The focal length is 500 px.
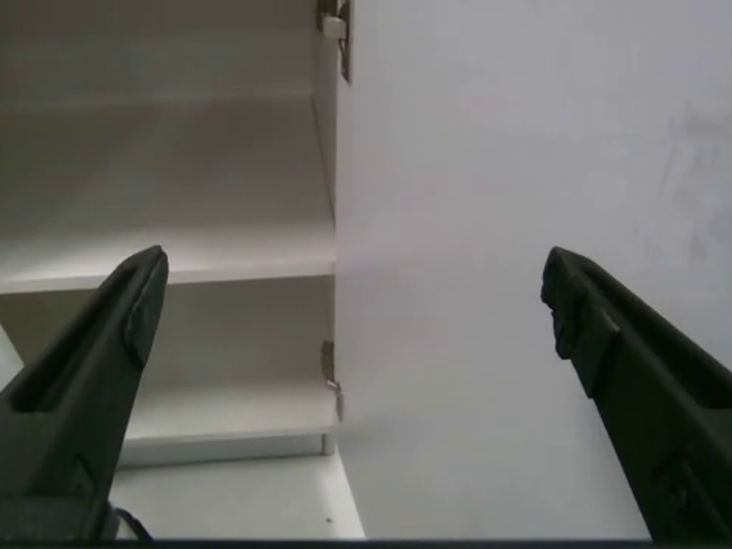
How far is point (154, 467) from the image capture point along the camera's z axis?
75.0 cm

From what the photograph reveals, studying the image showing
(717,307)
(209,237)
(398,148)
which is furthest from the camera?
(209,237)

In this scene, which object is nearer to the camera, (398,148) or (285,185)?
(398,148)

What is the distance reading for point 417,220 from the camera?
28.5 cm

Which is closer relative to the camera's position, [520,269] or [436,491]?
[520,269]

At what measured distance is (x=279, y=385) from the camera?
711 millimetres

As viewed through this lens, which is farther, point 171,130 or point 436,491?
point 171,130

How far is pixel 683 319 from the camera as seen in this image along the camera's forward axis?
129mm

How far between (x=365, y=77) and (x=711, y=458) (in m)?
0.299

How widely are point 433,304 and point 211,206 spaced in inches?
15.00

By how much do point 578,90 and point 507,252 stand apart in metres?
0.068

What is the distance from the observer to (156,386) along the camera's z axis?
698mm

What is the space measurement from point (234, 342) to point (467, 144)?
618mm

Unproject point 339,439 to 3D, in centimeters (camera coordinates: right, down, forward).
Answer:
(-3.8, 22.0, 66.0)

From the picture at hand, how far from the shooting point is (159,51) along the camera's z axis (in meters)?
0.764

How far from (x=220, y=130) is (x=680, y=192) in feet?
2.310

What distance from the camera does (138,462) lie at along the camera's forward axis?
0.749m

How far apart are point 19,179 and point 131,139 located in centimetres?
16.2

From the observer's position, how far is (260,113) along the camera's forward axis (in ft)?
2.541

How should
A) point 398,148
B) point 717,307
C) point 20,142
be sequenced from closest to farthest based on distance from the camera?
point 717,307 < point 398,148 < point 20,142

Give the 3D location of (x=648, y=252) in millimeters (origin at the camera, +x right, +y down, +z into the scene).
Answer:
(73, -6, 136)

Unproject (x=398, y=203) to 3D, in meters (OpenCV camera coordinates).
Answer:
(0.018, -0.043, 0.308)

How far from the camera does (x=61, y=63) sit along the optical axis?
0.745 metres
